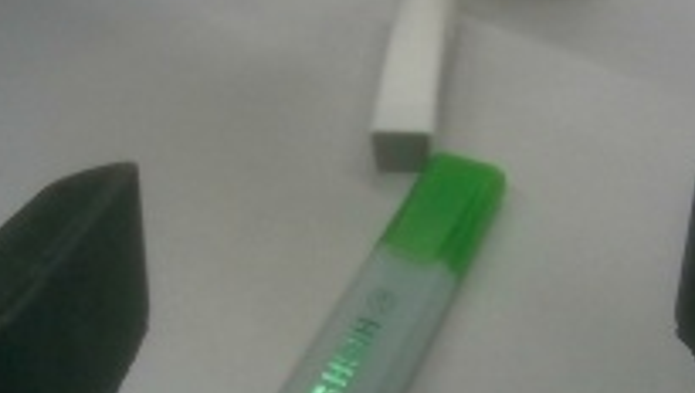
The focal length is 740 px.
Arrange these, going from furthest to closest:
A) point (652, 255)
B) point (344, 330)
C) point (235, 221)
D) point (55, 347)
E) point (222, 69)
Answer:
point (222, 69) > point (235, 221) > point (652, 255) > point (344, 330) > point (55, 347)

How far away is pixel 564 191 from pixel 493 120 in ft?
0.12

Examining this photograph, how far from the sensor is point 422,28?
0.25m

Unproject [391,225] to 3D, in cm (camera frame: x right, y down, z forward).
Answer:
(1.2, 0.8, 20.3)

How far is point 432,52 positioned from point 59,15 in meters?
0.18

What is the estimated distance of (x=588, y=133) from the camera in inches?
9.33

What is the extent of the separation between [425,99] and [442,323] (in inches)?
2.74

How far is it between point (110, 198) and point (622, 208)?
0.17m

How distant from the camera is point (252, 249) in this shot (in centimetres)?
21.8

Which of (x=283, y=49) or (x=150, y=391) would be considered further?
(x=283, y=49)

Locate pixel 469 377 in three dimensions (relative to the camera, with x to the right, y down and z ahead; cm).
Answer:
(3.0, 4.4, 18.3)

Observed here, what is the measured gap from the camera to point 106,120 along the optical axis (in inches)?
10.55

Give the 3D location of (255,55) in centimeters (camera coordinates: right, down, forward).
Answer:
(-3.6, -5.5, 28.6)

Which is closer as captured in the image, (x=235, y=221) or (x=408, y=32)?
(x=235, y=221)

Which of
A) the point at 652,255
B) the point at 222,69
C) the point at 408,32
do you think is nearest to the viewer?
the point at 652,255

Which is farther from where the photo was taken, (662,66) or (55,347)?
(662,66)

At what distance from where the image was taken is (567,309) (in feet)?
0.63

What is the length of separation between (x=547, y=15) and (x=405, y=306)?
0.16 metres

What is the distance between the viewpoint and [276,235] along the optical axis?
0.22 m

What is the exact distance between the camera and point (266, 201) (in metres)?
0.23

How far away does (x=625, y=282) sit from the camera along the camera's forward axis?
197 mm

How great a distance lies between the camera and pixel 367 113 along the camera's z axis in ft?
0.84

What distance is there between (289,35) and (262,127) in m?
0.06
